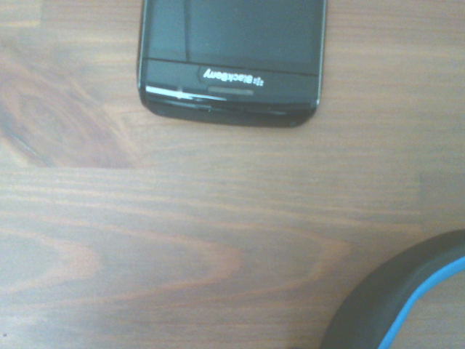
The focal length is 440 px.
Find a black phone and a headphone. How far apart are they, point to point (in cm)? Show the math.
Black phone: at (232, 59), depth ≈ 14.0 cm
Headphone: at (407, 298), depth ≈ 13.2 cm
Difference across the image ≈ 9.0 cm
Depth difference = 14.0 - 13.2 = 0.8 cm
Distance = √(difference across the image² + depth difference²) = √(9.0² + 0.8²) = 9.0 cm
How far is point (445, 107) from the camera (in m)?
0.16
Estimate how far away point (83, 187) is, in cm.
14.3
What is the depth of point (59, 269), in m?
0.14
